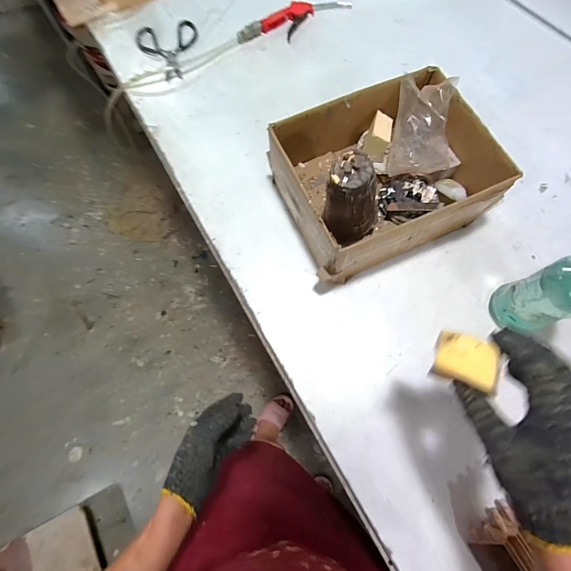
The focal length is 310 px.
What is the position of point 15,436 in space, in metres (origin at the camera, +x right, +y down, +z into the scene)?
(-1.074, 0.601, 1.243)

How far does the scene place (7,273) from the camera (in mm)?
1447

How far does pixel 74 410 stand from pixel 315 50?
60.22 inches

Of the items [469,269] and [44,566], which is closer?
[469,269]

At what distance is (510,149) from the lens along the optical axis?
0.639 metres

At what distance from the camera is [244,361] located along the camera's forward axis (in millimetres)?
1320

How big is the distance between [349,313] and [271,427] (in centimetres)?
86.0

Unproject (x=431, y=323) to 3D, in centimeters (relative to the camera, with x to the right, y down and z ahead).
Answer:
(24.6, 6.4, 52.5)

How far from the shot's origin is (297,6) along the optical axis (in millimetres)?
760

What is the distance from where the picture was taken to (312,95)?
69.5 centimetres

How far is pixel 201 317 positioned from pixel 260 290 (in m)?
0.928

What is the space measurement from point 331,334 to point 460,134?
408 millimetres

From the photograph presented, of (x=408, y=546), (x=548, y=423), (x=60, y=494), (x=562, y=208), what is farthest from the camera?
(x=60, y=494)

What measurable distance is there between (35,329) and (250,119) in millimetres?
1391

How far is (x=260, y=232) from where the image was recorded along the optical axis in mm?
585

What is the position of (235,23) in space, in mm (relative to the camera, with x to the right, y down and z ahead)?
(-124, -652, 775)

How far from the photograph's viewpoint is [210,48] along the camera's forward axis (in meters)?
0.738

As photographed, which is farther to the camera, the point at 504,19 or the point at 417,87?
the point at 504,19

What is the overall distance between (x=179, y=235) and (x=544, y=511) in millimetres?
1528

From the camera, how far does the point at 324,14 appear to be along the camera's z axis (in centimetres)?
76.4

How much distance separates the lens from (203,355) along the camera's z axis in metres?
1.344

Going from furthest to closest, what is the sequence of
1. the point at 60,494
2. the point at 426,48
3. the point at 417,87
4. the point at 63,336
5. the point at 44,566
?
the point at 63,336
the point at 60,494
the point at 44,566
the point at 426,48
the point at 417,87

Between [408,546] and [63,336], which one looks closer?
[408,546]
